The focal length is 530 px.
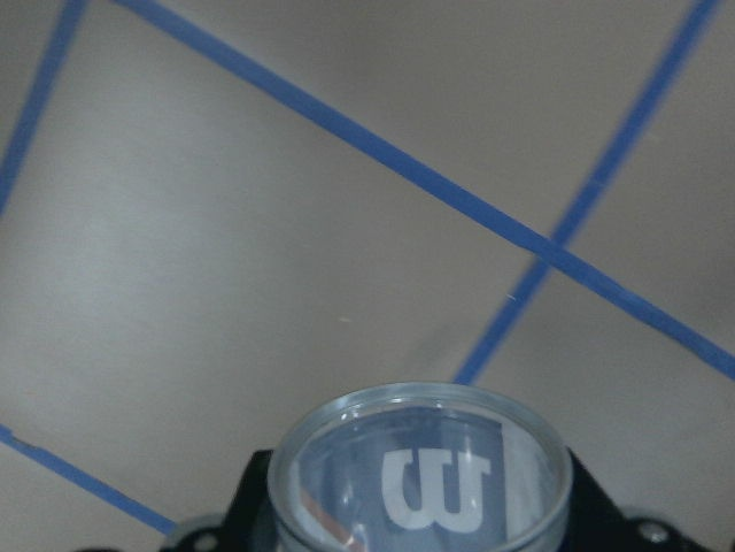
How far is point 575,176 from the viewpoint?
243 millimetres

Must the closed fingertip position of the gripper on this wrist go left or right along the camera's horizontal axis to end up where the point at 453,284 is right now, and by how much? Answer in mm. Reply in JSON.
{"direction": "right", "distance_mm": 28}

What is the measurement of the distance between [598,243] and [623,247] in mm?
11

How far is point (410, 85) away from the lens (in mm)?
239

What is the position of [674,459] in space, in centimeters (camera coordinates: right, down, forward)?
(15.4, 9.1, 26.8)

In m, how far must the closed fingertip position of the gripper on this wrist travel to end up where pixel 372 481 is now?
0.020

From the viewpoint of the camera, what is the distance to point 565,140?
24.1 cm

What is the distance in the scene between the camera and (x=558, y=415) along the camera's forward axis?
0.267 m

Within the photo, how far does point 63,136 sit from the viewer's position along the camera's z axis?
9.88 inches

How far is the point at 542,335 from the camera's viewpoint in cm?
25.9

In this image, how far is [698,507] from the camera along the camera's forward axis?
0.273 m

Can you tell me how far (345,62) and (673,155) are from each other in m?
0.153

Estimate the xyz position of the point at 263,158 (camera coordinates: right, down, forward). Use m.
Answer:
(-0.049, -0.056, 0.249)

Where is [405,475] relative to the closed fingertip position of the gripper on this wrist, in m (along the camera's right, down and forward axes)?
(0.000, 0.008, 0.016)

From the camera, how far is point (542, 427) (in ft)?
0.725

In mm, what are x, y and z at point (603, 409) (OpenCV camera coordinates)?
(117, 66, 265)

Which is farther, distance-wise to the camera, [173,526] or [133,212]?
[173,526]

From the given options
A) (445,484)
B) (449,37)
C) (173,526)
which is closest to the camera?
(445,484)

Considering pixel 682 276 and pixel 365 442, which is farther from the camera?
pixel 682 276

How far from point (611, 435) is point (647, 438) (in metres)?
0.018

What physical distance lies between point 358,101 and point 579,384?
17.2 centimetres

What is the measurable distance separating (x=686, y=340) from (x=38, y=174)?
322 mm

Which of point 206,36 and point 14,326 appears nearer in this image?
point 206,36

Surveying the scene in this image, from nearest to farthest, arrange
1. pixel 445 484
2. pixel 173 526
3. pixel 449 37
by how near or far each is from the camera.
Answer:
pixel 445 484 → pixel 449 37 → pixel 173 526

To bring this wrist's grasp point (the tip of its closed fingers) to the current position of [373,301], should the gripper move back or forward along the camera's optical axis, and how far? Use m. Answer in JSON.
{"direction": "forward", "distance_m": 0.099}

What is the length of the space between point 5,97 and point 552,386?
29.7 cm

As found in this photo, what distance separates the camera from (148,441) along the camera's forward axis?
0.281m
